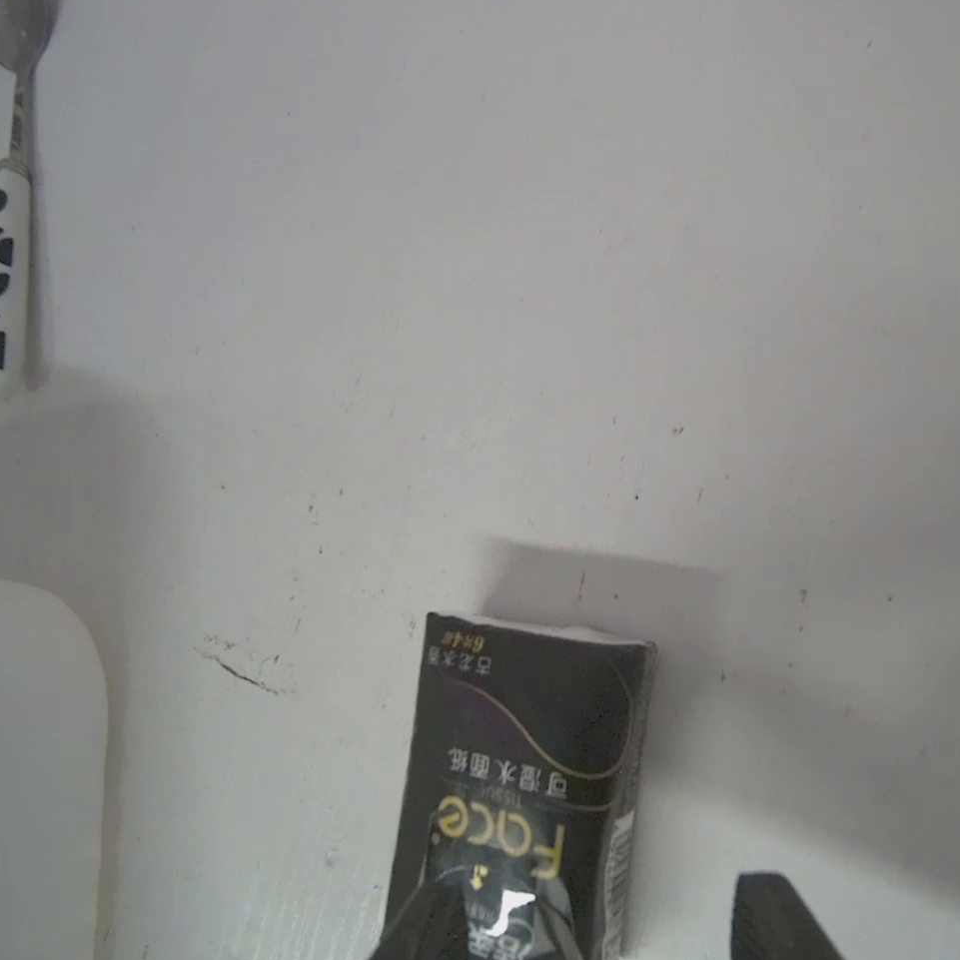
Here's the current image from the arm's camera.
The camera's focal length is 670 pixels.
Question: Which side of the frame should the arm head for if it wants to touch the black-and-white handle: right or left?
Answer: left

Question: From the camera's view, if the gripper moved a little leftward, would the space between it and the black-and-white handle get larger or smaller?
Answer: smaller

